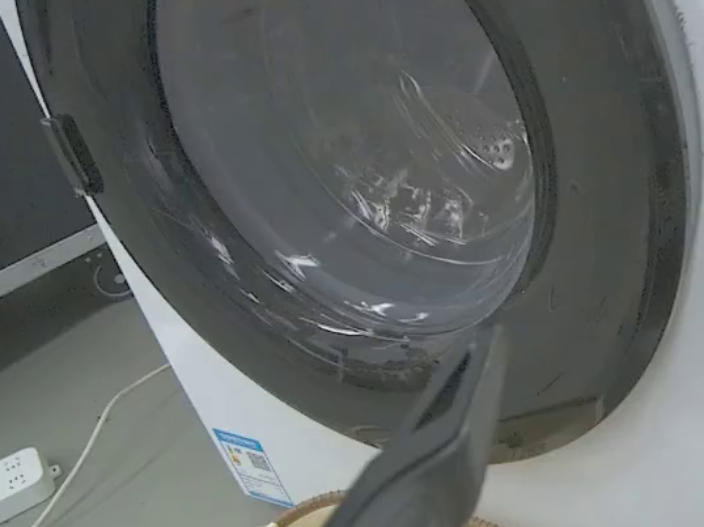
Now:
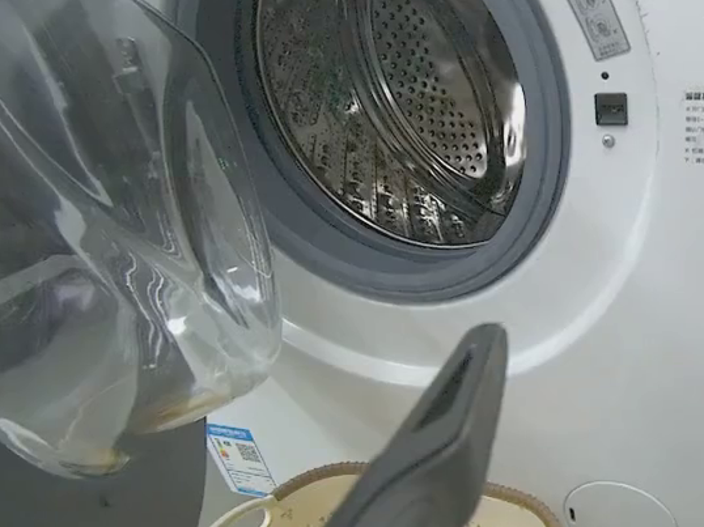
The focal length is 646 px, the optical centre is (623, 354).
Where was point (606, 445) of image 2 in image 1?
[628, 498]
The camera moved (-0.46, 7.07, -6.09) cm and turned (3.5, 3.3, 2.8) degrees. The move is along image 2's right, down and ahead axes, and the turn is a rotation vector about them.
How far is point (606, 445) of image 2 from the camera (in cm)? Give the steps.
In image 1: (628, 498)
Lens distortion: small
With the camera's turn undone = (628, 498) rotated by (-3.5, -3.3, -2.8) degrees = (599, 541)
Shift in y = 541 - 445 = 96 px
Pixels from centre = 541 - 354 = 187 px
Depth = (focal length * move down - pixels from centre * move ahead) / shift = (646 * 7.07 - 187 * (-6.09)) / 96 = (4567.22 - (-1138.83)) / 96 = 5706.05 / 96 = 59.4 cm
